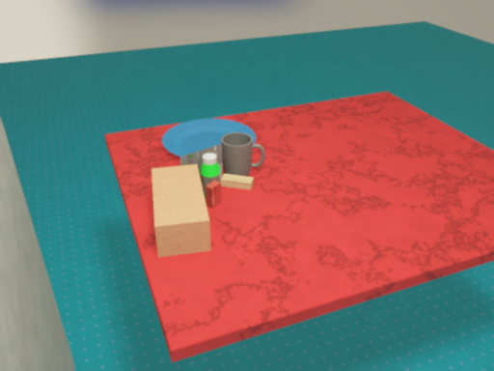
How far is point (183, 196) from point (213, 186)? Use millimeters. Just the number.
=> 91
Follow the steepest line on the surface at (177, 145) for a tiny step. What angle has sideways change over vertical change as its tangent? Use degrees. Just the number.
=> 72
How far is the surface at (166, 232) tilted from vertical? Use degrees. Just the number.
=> 0
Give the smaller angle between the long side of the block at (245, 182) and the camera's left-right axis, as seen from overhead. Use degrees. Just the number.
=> 14
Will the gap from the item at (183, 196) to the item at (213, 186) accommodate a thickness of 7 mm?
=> Yes
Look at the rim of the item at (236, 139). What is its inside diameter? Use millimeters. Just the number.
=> 67
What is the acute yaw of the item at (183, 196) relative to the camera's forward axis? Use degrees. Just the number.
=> 12
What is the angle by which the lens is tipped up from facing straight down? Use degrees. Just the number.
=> 58
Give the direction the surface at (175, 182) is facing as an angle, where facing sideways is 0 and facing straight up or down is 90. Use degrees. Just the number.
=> 90
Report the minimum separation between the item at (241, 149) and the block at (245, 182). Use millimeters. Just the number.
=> 9
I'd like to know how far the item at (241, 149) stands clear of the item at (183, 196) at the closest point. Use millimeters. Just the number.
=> 87
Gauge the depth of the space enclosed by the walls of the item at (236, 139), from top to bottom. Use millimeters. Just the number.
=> 90
